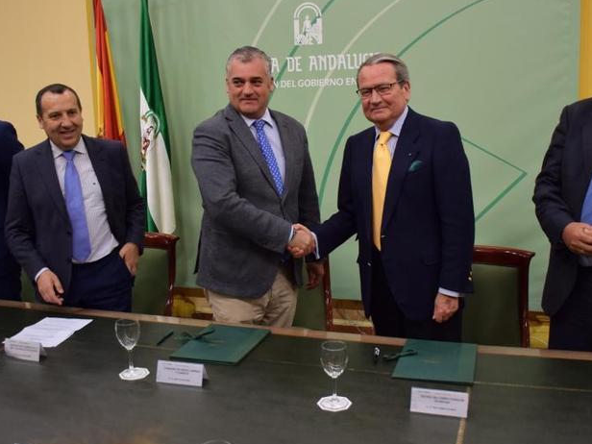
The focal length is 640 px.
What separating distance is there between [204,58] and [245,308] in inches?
85.0

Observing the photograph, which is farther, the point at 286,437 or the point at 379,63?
the point at 379,63

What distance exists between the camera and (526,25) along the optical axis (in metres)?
3.45

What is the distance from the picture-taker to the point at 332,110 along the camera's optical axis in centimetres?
390

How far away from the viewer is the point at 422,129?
88.2 inches

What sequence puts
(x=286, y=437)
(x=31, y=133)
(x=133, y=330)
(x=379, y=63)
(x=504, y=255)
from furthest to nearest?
(x=31, y=133), (x=504, y=255), (x=379, y=63), (x=133, y=330), (x=286, y=437)

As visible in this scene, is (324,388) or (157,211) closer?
(324,388)

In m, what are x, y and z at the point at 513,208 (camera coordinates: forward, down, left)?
(3.65, -0.08, -1.24)

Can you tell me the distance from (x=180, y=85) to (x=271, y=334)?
101 inches

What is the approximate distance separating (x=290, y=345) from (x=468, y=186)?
841 millimetres

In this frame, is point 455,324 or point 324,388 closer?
point 324,388

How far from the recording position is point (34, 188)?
2.52 m

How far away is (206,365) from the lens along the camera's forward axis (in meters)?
1.82

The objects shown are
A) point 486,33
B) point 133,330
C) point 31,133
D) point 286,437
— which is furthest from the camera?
point 31,133

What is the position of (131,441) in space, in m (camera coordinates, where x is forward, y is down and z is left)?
(0.75, 0.26, 0.19)

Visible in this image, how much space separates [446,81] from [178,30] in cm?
174

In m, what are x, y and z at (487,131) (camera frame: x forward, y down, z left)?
(3.63, -0.51, -1.08)

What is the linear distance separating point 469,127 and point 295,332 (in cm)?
208

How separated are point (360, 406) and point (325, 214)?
256cm

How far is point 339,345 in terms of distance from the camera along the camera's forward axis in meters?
1.57

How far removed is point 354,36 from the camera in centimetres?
377

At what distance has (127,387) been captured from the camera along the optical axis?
5.56ft

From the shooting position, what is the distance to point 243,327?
211 cm
